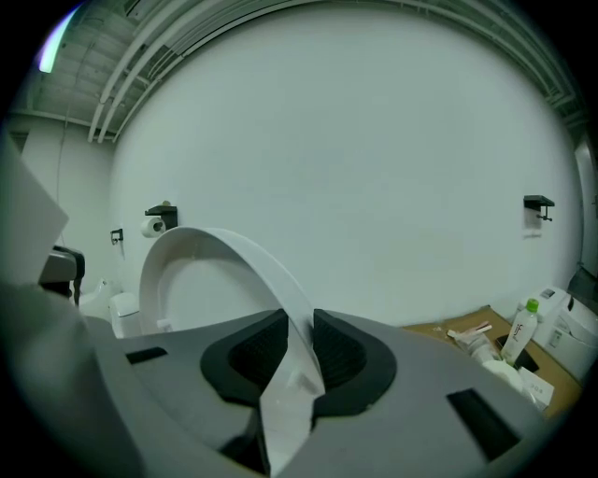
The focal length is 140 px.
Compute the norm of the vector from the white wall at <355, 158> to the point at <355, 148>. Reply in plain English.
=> The distance is about 29 millimeters.
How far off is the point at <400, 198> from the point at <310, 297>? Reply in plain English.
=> Around 377 millimeters.
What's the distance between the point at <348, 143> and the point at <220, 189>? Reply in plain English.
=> Looks like 436 millimeters.
